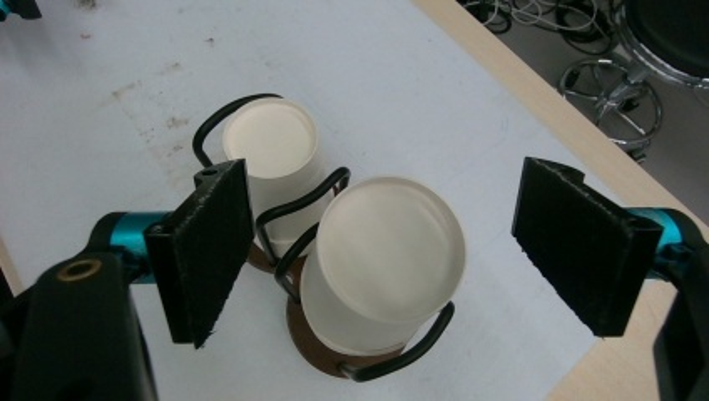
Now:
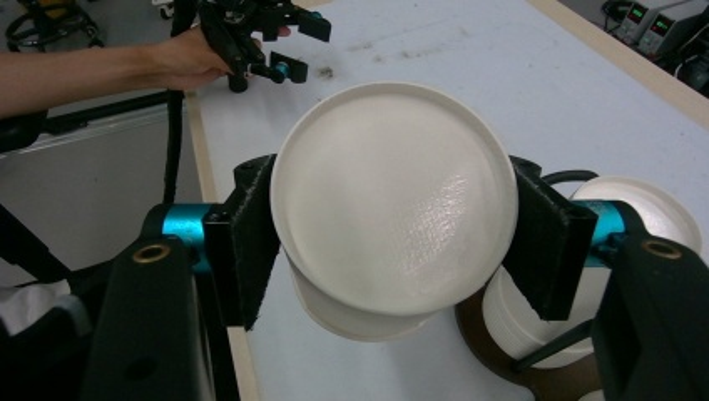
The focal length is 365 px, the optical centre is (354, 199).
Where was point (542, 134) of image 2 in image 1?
[314, 52]
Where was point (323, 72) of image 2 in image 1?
[84, 2]
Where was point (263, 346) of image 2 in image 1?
hidden
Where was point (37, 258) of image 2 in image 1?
out of view
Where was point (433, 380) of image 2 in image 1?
hidden
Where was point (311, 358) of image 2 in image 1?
hidden
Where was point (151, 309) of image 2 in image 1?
on the gripper
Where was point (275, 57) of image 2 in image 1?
out of view
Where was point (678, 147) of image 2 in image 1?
[424, 53]
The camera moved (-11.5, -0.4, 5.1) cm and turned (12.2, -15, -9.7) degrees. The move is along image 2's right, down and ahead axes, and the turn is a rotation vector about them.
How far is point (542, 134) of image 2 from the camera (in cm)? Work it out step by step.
In image 1: (314, 52)
Lens distortion: small
Corrected for the turn = (314, 52) rotated by (-12.2, 15, 9.7) degrees = (427, 139)
Shift in x = 427 - 542 = -115 px
Pixels from centre = 427 - 354 = 73 px
Depth = (focal length * move right - pixels from centre * move ahead) / shift = (365 * (-11.5) - 73 * 5.1) / (-115) = (-4197.5 - 372.3) / (-115) = -4569.8 / (-115) = 39.7 cm
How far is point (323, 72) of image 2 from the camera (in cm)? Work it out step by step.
In image 1: (84, 2)
Lens distortion: small
Corrected for the turn = (84, 2) rotated by (-12.2, 15, 9.7) degrees = (248, 84)
Shift in x = 248 - 323 = -75 px
Pixels from centre = 248 - 354 = -106 px
Depth = (focal length * move right - pixels from centre * move ahead) / shift = (365 * (-11.5) - (-106) * 5.1) / (-75) = (-4197.5 - (-540.6)) / (-75) = -3656.9 / (-75) = 48.8 cm
